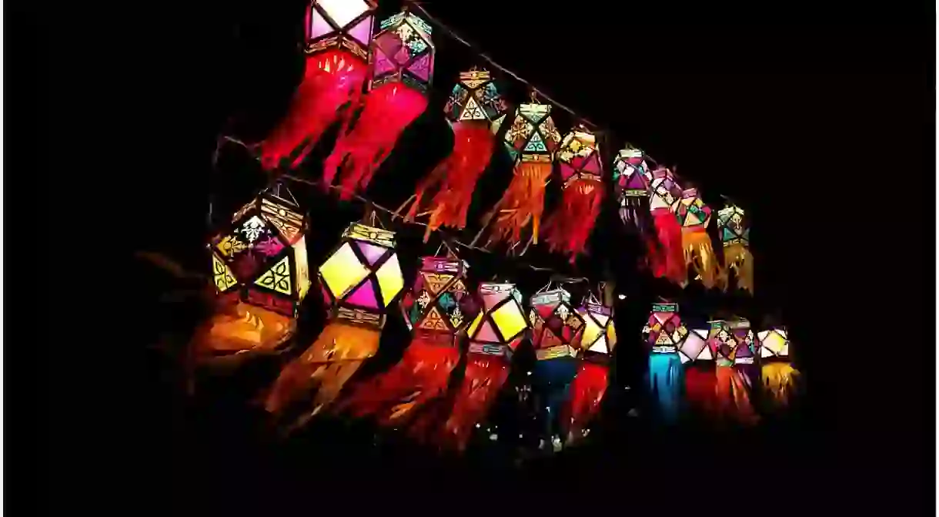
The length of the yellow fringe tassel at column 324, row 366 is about 0.41 meters.
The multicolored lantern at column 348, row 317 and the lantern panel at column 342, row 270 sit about 0.14 meters from each other.
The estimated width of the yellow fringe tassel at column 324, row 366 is 0.16 meters.
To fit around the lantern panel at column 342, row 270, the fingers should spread 0.13 meters.
